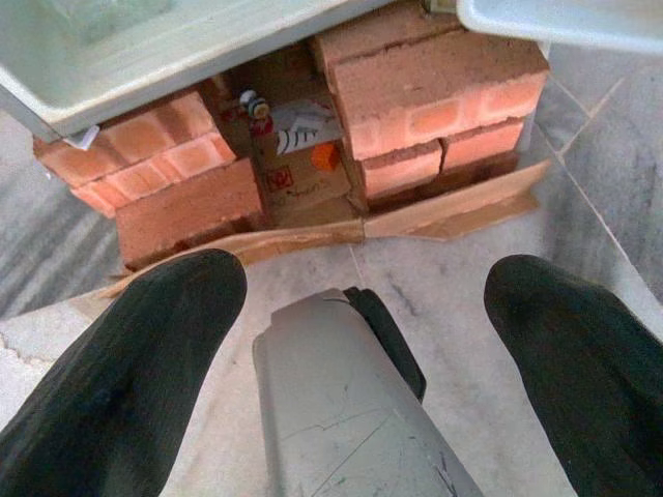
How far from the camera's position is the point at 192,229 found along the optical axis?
0.539 m

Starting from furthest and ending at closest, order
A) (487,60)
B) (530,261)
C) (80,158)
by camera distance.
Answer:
(80,158)
(487,60)
(530,261)

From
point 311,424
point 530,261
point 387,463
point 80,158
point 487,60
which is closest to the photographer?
point 530,261

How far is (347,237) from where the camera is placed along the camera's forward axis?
0.540m

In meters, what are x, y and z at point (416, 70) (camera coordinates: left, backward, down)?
(-0.082, -0.416, -0.175)

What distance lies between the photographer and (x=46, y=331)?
1.945 feet

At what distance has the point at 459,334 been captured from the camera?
492 millimetres

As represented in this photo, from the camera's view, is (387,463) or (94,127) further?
(94,127)

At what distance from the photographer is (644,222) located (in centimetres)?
51.7

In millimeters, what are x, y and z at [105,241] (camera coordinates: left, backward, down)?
(349, -642, -10)

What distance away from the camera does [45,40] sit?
1.355 feet

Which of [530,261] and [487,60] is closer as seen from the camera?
[530,261]

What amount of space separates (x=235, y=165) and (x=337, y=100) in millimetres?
182

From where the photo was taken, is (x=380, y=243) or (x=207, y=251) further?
(x=380, y=243)

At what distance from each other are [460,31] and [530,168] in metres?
0.173

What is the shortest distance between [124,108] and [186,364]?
0.436 m

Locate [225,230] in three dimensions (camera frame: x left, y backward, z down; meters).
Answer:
(0.141, -0.548, -0.023)

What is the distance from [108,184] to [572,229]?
58.5cm

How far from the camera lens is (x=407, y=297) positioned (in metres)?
0.519

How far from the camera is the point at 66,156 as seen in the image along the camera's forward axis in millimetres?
476

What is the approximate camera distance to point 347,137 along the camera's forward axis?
444 mm

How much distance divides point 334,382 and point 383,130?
0.320 metres

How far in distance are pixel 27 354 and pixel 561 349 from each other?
27.60 inches
